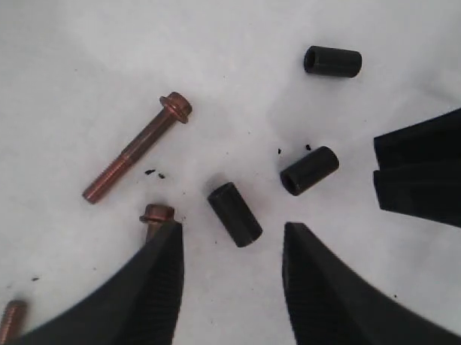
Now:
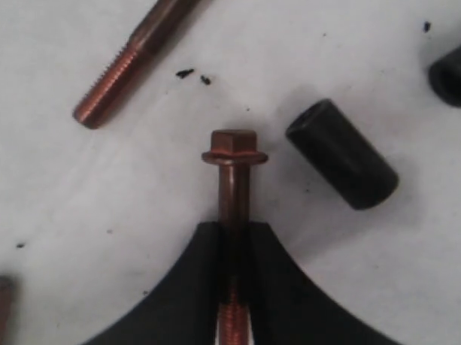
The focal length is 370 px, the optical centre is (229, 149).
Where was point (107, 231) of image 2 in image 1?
[92, 269]
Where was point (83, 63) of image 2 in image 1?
[88, 164]
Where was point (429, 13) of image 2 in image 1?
[281, 144]
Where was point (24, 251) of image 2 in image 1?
[36, 282]
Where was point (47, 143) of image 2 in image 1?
[60, 212]
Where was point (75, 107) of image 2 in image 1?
[84, 191]
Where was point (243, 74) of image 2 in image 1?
[182, 173]
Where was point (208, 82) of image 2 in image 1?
[163, 177]
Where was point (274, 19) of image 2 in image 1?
[200, 143]
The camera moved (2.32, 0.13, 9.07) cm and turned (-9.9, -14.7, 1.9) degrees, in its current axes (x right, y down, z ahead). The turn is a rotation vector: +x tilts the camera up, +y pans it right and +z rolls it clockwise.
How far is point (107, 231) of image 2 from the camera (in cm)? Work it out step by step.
Match in image 1: (92, 269)
Lens distortion: small
Corrected for the turn = (92, 269) rotated by (9.9, 14.7, -1.9) degrees = (199, 199)
Shift in x = 199 − 107 = 92 px
Pixels from centre = 199 − 229 = -30 px
Depth = (focal length × move right − pixels from centre × move ahead) / shift = (370 × 2.32 − (-30) × 9.07) / 92 = (858.4 − (-272.1)) / 92 = 1130.5 / 92 = 12.3 cm
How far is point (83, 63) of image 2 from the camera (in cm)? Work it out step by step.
Match in image 1: (88, 164)
Lens distortion: small
Corrected for the turn = (88, 164) rotated by (9.9, 14.7, -1.9) degrees = (188, 103)
Shift in x = 188 − 83 = 105 px
Pixels from centre = 188 − 229 = -41 px
Depth = (focal length × move right − pixels from centre × move ahead) / shift = (370 × 2.32 − (-41) × 9.07) / 105 = (858.4 − (-371.87)) / 105 = 1230.27 / 105 = 11.7 cm
